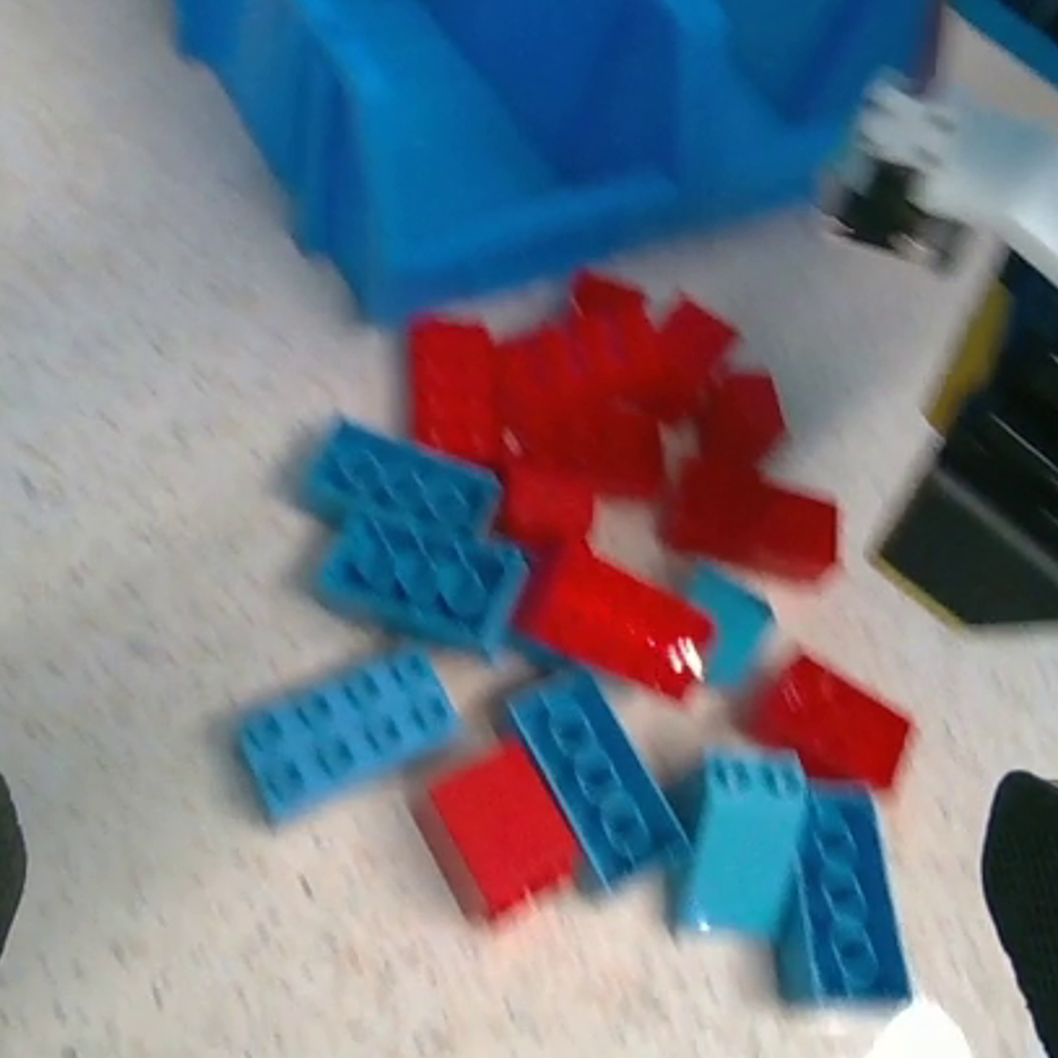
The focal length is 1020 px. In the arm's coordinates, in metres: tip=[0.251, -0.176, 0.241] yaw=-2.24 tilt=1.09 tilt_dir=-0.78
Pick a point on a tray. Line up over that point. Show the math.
Tray: at (516, 42)
Going straight down, the gripper lands at: (325, 1044)
Error right in the picture ≈ 0.041 m
Error up in the picture ≈ 0.409 m
Picture right, in the arm's axes = (cos(yaw), sin(yaw)) = (cos(-2.24), sin(-2.24)) = (-0.620, -0.784)
Picture up, in the arm's axes = (-sin(yaw), cos(yaw)) = (0.784, -0.620)
Move = error right × picture right + error up × picture up = 0.041 × (-0.620, -0.784) + 0.409 × (0.784, -0.620) = (0.295, -0.286) m
New position = tip + move = (0.251, -0.176) + (0.295, -0.286) = (0.546, -0.462) m
Length of the move = √(0.295² + (-0.286)²) = 0.411 m
Lined up before the move (within 0.02 m)? 0.411 ≥ 0.02, so no
